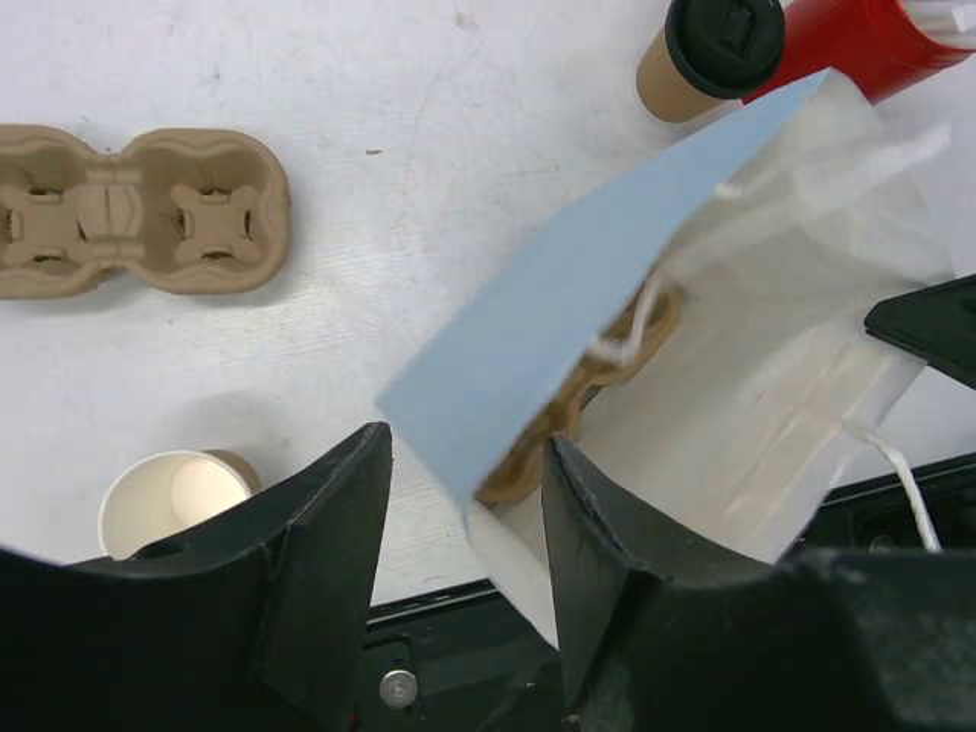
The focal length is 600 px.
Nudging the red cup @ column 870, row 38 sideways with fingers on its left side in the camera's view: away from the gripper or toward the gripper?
away from the gripper
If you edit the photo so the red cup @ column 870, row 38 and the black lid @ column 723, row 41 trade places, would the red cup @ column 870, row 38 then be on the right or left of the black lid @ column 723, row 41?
left
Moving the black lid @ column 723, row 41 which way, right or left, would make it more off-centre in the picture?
right
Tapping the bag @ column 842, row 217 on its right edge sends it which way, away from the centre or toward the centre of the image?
toward the centre
